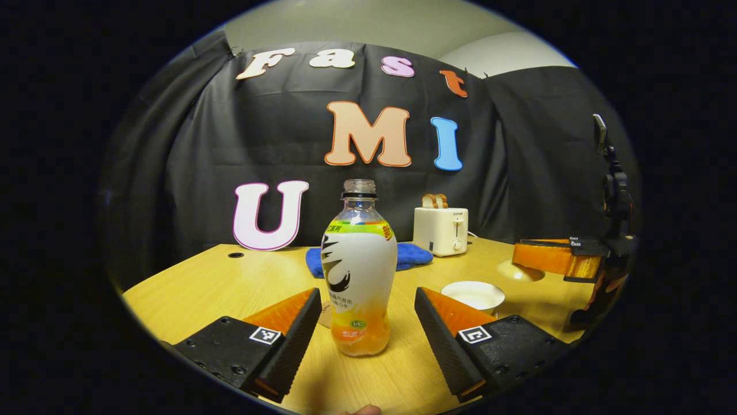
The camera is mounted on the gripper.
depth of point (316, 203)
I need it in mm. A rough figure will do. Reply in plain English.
Maybe 715 mm.
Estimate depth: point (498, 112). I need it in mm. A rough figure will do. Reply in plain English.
It's roughly 851 mm from the lens.
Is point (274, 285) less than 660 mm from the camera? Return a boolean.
True
